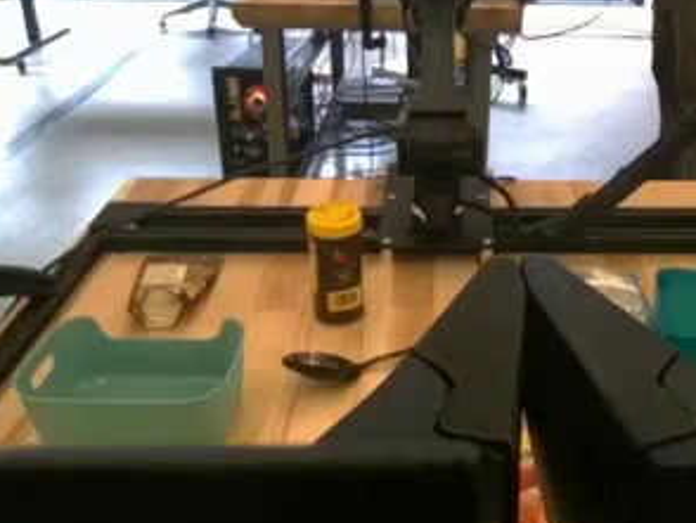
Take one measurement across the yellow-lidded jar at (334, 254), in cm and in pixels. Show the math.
Actual span: about 11.4 cm
Edge pixels: (334, 202), (334, 323)
Span in the image = 323 - 202 = 121 px
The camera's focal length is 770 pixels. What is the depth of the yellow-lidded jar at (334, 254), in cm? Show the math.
Distance = focal length * actual span / span in the image = 770 * 11.4 / 121 = 72.5 cm
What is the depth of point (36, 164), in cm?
299.2
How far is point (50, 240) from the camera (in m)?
2.487
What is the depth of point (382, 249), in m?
0.835
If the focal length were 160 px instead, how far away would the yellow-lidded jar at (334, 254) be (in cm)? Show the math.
Distance = focal length * actual span / span in the image = 160 * 11.4 / 121 = 15.1 cm
